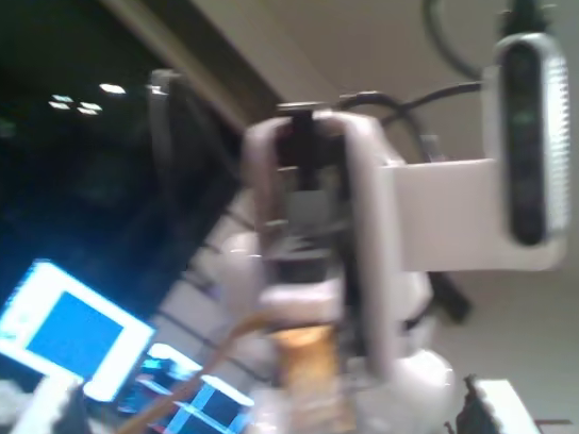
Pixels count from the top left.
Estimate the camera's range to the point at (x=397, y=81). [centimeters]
216.1 cm

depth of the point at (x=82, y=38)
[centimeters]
221.7 cm

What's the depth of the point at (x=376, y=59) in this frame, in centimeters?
211.2 cm

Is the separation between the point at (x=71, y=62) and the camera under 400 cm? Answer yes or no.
yes

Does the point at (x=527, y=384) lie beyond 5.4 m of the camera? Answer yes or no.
no

